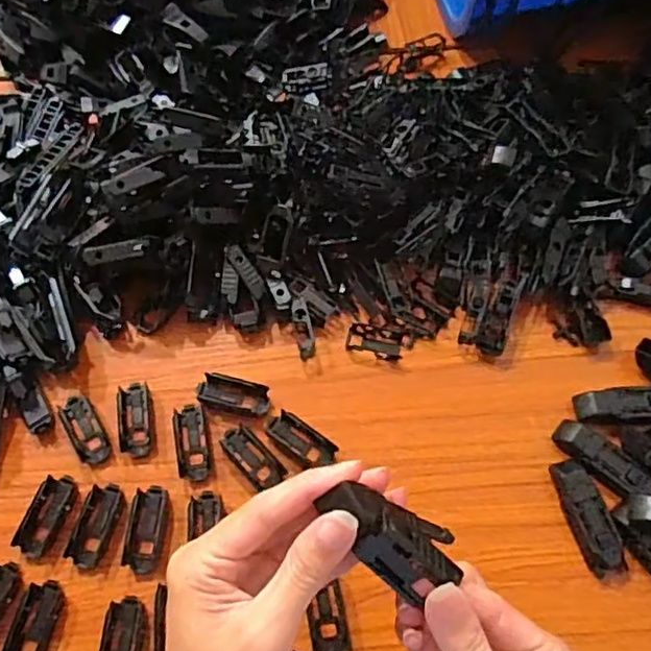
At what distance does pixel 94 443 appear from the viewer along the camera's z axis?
0.41 m

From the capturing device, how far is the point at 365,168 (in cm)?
45.2

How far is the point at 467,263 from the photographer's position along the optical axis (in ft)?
1.54

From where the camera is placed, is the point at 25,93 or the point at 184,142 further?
the point at 25,93

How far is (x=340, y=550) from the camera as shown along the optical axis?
0.24 m

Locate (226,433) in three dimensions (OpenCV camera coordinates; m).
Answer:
(-0.066, 0.072, 0.417)

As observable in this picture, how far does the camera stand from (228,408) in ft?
1.40

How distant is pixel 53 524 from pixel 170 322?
0.505 ft

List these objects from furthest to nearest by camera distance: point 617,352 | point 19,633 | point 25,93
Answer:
point 25,93 > point 617,352 > point 19,633

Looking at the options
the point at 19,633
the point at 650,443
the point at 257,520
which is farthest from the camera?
the point at 650,443

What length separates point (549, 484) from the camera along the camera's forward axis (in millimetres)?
412

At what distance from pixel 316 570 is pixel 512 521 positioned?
0.684 ft

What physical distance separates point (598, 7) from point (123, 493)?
56.0 cm

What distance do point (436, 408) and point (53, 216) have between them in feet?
1.01

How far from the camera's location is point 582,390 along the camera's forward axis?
0.43m

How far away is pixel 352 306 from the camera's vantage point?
1.518ft

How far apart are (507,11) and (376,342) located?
320 millimetres

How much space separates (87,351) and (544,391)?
0.32m

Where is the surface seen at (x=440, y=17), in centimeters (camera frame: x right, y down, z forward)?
(11.0, -29.5, 59.8)

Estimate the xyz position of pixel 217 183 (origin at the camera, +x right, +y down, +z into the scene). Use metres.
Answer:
(-0.077, -0.102, 0.440)

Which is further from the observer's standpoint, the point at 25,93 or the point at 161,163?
the point at 25,93

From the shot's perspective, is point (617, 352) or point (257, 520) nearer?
point (257, 520)

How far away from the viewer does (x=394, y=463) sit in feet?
1.36
